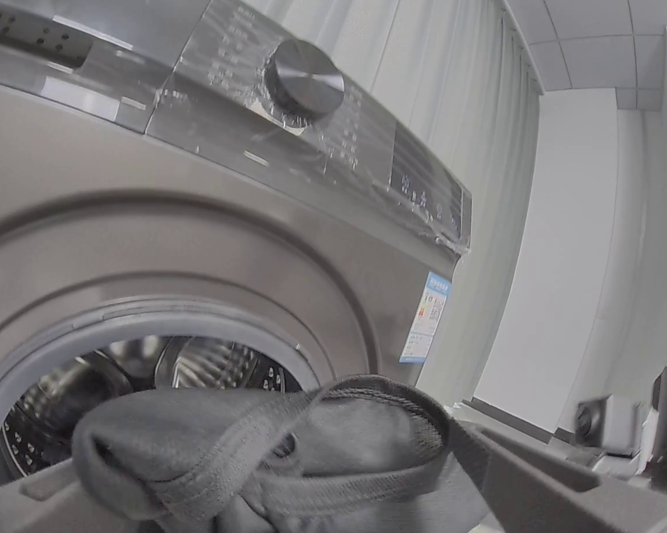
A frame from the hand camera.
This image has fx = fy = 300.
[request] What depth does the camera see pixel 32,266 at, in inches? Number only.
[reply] 4.8
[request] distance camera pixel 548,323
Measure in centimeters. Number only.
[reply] 199.7
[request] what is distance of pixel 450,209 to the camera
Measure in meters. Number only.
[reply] 0.350
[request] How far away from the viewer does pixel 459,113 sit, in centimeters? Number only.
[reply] 135.7
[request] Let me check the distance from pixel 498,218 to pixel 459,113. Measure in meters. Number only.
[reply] 0.809
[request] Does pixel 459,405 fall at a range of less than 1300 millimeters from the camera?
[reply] No.
